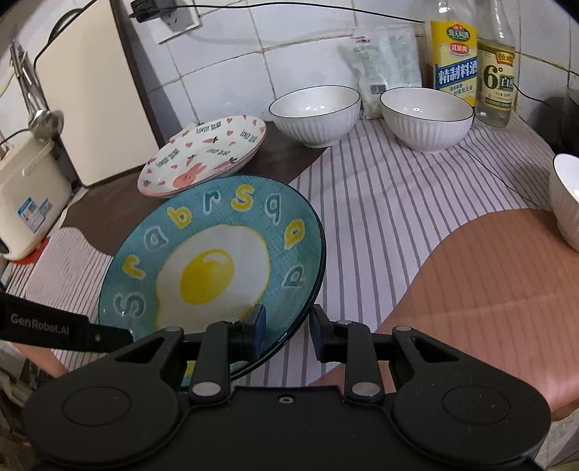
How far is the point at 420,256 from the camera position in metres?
0.201

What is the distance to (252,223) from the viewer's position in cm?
23.6

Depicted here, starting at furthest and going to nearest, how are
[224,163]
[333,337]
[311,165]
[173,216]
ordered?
[224,163] > [311,165] > [173,216] > [333,337]

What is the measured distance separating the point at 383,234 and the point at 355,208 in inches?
1.63

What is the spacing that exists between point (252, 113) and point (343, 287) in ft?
1.209

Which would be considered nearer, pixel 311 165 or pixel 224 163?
pixel 311 165

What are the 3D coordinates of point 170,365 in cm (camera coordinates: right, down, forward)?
(-3.4, 3.4, 7.0)

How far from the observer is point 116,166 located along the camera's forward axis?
1.471 feet

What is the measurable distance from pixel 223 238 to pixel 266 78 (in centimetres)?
30.3

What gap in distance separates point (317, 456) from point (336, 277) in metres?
0.175

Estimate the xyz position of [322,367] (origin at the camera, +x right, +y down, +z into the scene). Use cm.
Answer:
(2.6, 7.8, 16.8)

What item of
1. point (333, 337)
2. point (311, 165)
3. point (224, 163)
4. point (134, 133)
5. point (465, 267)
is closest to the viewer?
point (333, 337)

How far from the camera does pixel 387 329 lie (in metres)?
0.172

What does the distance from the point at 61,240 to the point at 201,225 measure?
37.6cm

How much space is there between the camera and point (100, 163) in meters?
0.444

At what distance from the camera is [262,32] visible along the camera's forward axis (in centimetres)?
30.5

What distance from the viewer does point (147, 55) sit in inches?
12.91

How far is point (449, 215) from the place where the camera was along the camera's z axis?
0.219 meters

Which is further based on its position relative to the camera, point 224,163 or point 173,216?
point 224,163

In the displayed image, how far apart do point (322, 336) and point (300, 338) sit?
0.302 feet

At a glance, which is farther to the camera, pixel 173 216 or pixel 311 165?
pixel 311 165

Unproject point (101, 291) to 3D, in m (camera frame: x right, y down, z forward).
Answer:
(-0.154, 0.033, 0.185)

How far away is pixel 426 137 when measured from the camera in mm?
246
